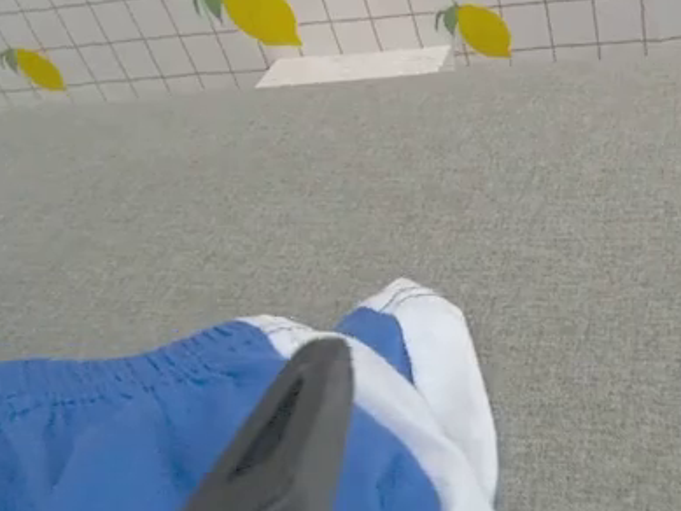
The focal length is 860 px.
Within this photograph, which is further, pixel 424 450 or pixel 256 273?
pixel 256 273

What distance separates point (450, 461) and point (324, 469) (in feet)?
0.275

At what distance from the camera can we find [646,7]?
834 mm

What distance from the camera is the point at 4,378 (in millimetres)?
198

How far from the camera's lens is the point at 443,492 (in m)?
0.163

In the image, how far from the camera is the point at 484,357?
0.243 m

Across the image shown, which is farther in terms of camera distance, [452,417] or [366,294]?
[366,294]

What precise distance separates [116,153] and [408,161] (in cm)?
15.7

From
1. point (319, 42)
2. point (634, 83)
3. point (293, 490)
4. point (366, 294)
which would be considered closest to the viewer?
point (293, 490)

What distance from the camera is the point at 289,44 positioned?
1021 mm

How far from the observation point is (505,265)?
274 millimetres

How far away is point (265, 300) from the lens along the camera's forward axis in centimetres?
29.7

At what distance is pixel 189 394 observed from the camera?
0.637ft

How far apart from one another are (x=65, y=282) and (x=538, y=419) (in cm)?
20.0

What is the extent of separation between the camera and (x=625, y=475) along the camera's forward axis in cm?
19.9

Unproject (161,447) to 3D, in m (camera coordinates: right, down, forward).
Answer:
(-0.035, 0.038, 0.179)

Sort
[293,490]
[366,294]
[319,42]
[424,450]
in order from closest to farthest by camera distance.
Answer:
[293,490] → [424,450] → [366,294] → [319,42]

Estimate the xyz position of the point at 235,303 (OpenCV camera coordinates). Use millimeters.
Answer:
(-34, 17, 301)

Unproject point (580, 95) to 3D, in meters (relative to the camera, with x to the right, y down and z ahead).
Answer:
(0.102, -0.068, 0.361)

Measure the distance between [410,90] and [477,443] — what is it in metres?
0.238

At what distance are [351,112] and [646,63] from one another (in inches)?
5.36

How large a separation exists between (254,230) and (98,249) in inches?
2.60
